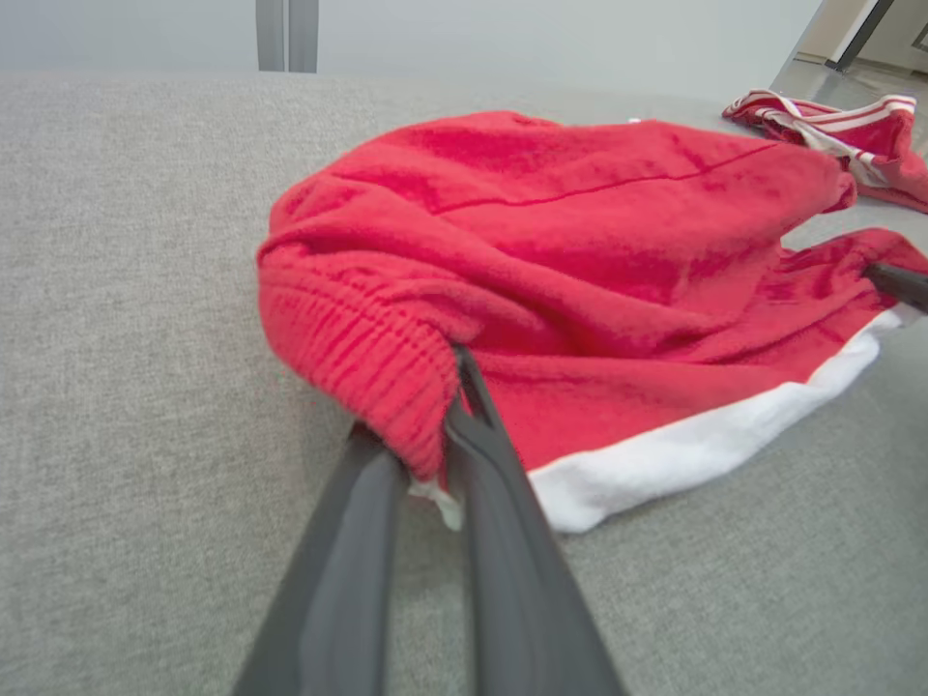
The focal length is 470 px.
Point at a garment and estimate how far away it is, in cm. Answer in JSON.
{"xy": [513, 235], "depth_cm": 14.5}
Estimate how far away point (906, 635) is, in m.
0.151
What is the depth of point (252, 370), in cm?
15.5
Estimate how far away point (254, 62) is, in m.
0.600
